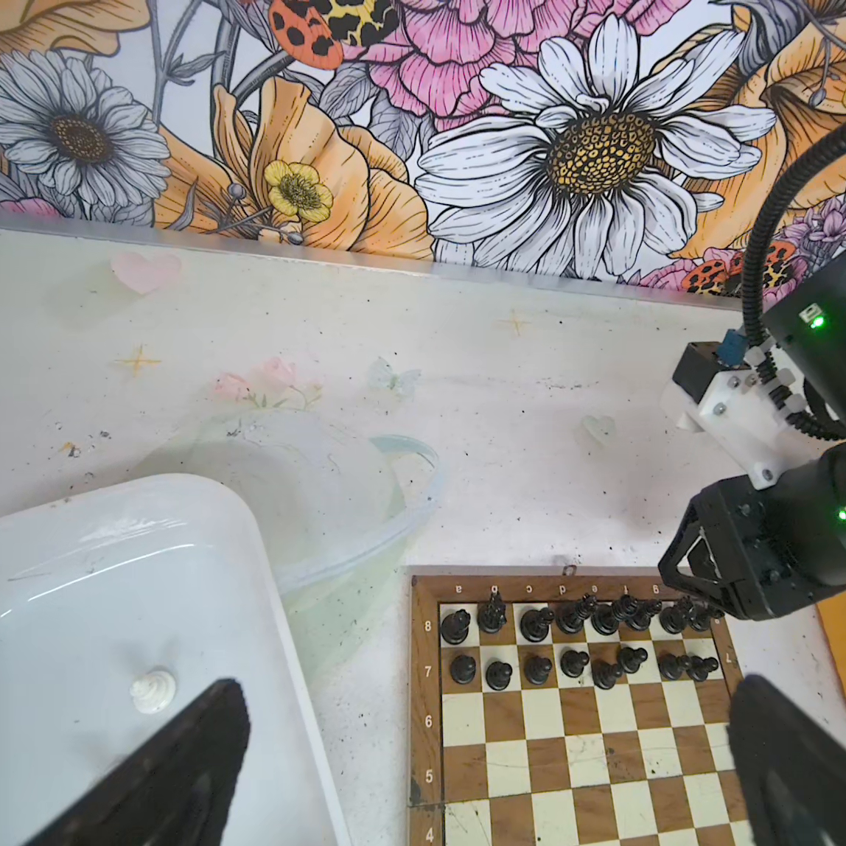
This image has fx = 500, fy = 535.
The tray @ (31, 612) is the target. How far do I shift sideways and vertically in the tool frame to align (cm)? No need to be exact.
The in-plane displacement from the gripper axis to the tray @ (31, 612) amounts to 26 centimetres to the left and 13 centimetres down.
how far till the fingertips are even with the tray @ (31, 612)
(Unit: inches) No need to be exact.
Still 6 inches.
